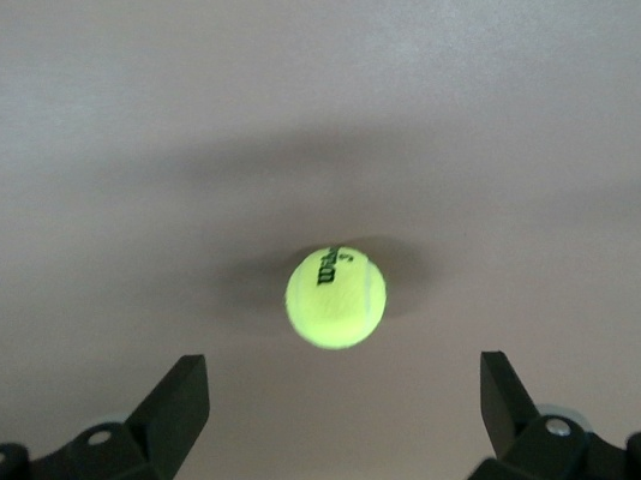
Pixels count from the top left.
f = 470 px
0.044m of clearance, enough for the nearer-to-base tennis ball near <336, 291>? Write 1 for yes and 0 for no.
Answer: 0
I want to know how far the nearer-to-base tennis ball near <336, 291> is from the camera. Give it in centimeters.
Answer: About 29.0cm.
